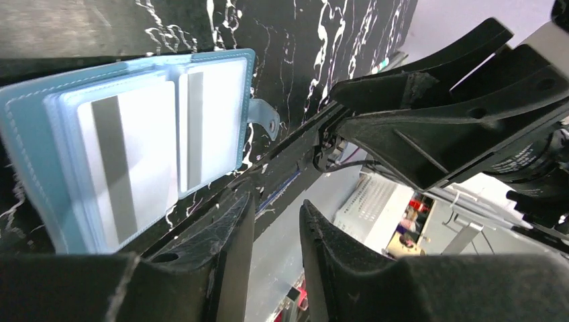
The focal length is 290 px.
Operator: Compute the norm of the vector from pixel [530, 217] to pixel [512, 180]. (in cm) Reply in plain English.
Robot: The actual distance between pixel [530, 217] and pixel [512, 180] is close to 7.4 centimeters.
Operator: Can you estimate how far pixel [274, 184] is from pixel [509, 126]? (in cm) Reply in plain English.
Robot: The distance from pixel [509, 126] to pixel [274, 184] is 25.0 centimeters.
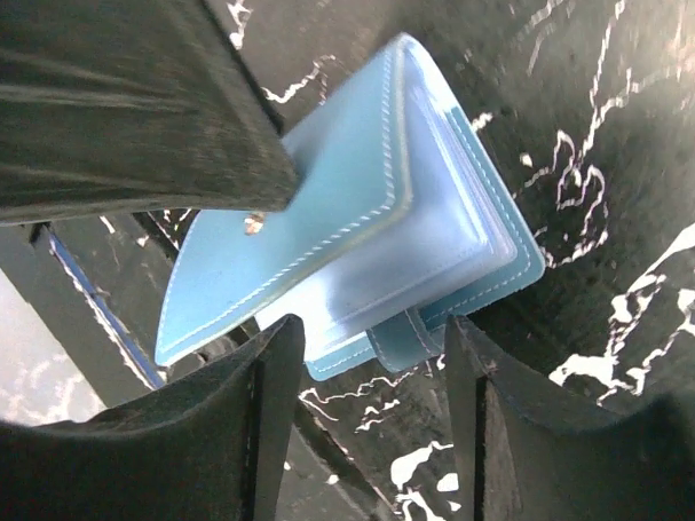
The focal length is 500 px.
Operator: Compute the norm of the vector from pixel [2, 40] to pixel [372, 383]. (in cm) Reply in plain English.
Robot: The actual distance between pixel [2, 40] and pixel [372, 383] is close to 15.2 centimeters.
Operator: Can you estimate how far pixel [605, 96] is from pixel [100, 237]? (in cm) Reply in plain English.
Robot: The distance from pixel [100, 237] to pixel [605, 96] is 25.2 centimeters.
